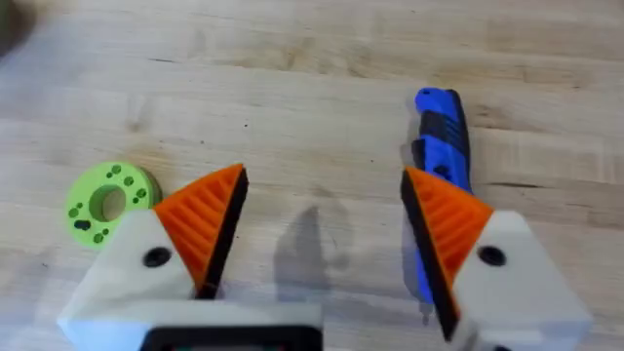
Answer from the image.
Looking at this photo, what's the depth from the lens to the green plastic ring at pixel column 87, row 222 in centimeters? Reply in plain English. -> The distance from the camera to the green plastic ring at pixel column 87, row 222 is 34.5 centimetres.
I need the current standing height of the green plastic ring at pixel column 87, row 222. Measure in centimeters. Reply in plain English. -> The green plastic ring at pixel column 87, row 222 stands 2.5 centimetres high.
